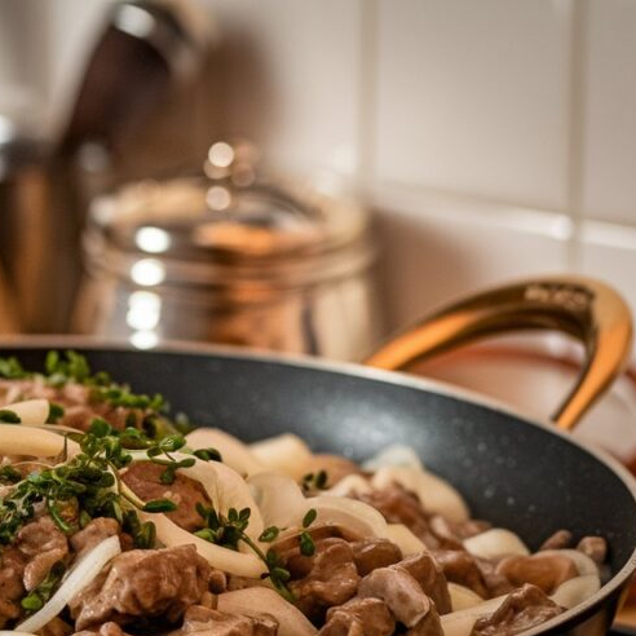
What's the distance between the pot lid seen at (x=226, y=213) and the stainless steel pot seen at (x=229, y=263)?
2.7cm
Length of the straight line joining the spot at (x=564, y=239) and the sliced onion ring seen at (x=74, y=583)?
39.8cm
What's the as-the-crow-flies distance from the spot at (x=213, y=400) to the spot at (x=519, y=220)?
18.9cm
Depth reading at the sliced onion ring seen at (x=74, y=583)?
63.3cm
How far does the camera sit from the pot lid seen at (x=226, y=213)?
97.8cm
